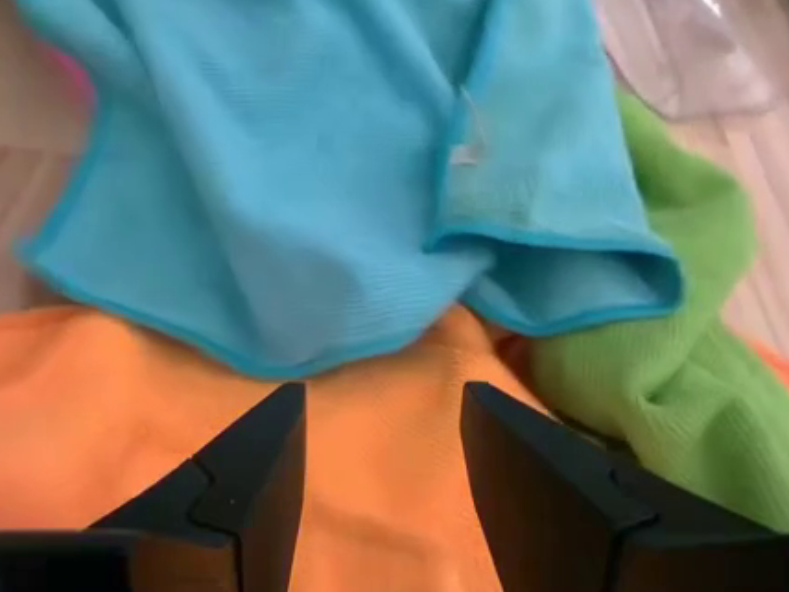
the sky-blue microfiber towel located at <354, 168> offset from fingertips:
0 inches to the left; 1 inch up; 5 inches forward
